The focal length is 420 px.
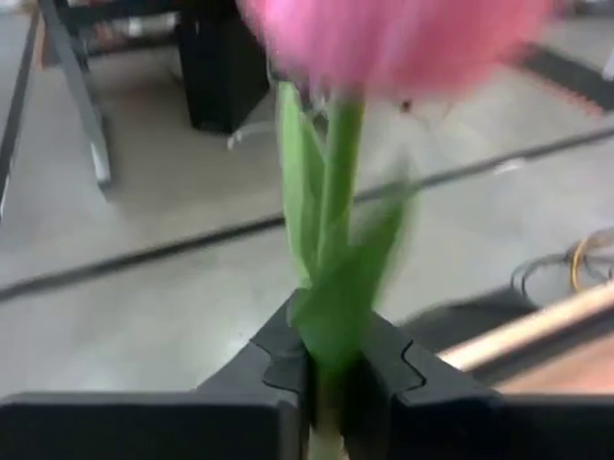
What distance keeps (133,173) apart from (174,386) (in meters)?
1.13

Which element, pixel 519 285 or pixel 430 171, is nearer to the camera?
pixel 519 285

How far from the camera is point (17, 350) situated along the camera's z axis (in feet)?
4.08

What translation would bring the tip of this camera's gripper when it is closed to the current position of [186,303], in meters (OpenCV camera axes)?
(-0.422, 0.234, 1.294)

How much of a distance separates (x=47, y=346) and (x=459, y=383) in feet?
4.95

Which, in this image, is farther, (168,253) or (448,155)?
(448,155)

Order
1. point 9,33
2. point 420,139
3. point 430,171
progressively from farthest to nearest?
1. point 9,33
2. point 420,139
3. point 430,171

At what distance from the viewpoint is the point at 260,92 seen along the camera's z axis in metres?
2.42

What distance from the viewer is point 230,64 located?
1.98 meters

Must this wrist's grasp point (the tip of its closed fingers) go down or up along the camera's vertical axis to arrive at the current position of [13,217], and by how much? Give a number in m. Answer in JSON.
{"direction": "up", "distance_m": 0.072}

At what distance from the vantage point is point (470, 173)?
6.605 ft

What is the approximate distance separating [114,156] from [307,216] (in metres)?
2.20

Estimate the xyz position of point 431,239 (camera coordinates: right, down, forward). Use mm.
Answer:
(492, 39, 1677)

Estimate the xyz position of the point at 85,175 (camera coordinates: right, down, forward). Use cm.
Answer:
(-106.0, -25.9, 191.1)

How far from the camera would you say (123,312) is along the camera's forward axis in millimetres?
1367

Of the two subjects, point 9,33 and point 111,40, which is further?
point 9,33

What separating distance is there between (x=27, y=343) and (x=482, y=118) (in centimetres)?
240.7

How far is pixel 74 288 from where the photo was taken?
4.696 ft

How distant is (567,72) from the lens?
2.84 m

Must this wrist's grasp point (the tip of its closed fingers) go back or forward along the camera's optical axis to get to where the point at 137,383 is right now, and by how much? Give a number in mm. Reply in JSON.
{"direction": "forward", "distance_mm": 1076}

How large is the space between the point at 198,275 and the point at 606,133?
2254 millimetres

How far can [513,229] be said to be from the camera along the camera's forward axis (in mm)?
1734

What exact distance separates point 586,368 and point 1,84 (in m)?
3.33

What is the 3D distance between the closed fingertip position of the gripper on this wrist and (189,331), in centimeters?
131.1

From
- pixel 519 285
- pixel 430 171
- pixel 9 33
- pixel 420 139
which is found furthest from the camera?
pixel 9 33

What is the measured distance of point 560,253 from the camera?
1640mm

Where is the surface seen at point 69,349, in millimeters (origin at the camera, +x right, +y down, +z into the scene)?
(-751, 378, 1256)
